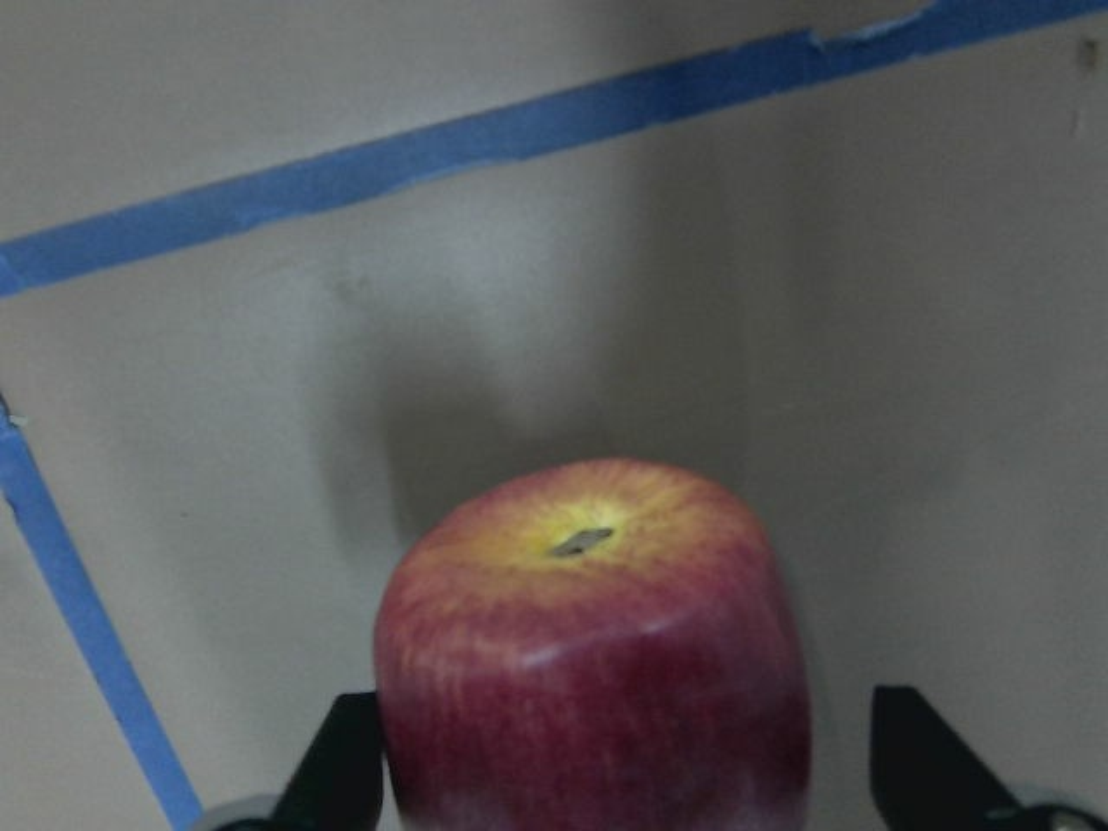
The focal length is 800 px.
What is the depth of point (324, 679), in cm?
18.5
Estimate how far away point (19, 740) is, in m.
0.190
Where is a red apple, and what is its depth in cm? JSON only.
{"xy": [586, 650], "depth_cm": 10.7}
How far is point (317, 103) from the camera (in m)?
0.142
